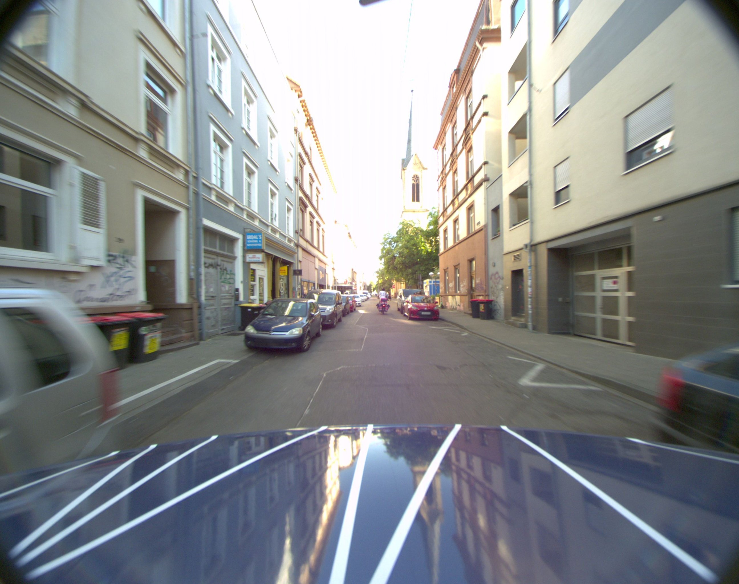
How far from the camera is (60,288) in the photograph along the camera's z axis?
4.63 m

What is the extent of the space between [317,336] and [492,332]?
7041 millimetres

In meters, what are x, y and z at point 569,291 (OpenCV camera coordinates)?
(7.09, -0.11, 9.25)

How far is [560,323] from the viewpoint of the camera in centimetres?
929

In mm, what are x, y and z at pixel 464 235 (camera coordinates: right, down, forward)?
(6465, -4123, 18001)

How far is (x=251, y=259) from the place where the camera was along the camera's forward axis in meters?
10.8

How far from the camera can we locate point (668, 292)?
549 cm

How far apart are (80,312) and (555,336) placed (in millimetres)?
12969

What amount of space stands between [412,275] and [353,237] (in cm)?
3531

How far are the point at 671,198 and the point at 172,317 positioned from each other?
40.7ft

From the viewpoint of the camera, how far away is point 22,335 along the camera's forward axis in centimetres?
146

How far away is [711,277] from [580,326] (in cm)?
478

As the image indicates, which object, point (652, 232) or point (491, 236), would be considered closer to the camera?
point (652, 232)

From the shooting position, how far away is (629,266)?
7195mm

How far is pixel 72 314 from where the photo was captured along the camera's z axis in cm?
494

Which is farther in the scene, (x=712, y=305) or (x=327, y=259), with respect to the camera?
(x=327, y=259)

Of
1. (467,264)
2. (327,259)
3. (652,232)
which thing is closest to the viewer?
(652,232)

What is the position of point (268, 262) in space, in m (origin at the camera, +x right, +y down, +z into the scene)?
(-5.39, -1.68, 13.63)

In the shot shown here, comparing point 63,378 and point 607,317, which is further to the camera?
point 607,317

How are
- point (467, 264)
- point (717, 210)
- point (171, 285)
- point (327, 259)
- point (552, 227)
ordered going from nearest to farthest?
point (717, 210)
point (171, 285)
point (552, 227)
point (467, 264)
point (327, 259)

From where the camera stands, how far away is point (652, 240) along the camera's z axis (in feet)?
18.9

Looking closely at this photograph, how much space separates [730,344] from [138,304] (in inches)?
469

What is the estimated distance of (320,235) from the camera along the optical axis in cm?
2681
